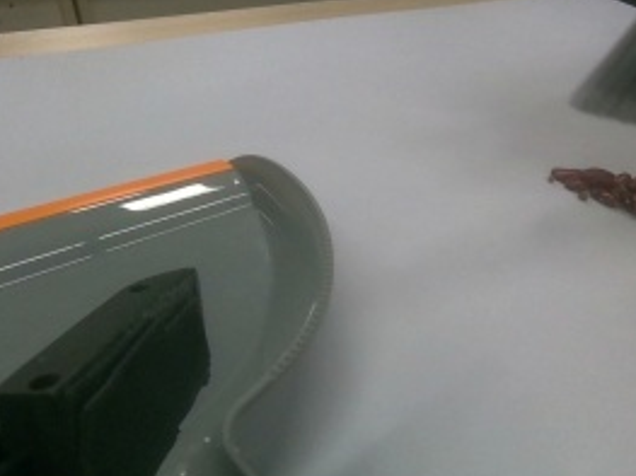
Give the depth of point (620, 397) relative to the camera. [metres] 0.169 metres
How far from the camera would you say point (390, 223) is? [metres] 0.239 metres
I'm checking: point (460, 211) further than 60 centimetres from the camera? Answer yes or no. No
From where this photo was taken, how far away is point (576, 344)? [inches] 7.4 inches
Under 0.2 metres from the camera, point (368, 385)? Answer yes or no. Yes
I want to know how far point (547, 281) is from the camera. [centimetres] 21.3 centimetres
